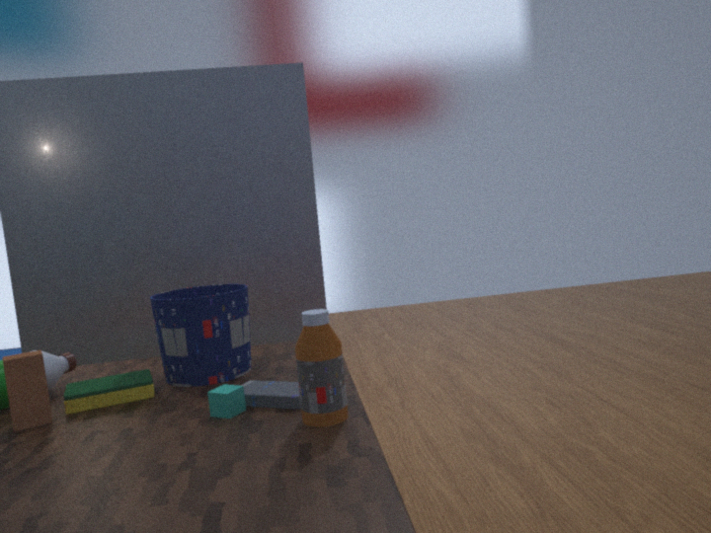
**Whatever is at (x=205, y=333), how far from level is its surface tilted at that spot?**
87 deg

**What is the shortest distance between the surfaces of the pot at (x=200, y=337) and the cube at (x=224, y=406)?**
117 mm

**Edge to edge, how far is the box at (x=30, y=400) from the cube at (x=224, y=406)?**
208 mm

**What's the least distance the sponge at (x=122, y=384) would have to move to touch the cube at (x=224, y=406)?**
134 mm

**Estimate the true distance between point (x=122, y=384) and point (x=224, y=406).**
187 mm

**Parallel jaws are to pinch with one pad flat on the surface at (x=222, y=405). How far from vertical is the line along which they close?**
90 deg

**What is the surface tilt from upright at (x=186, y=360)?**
4 deg

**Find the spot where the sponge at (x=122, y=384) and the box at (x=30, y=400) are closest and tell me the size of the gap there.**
17 mm

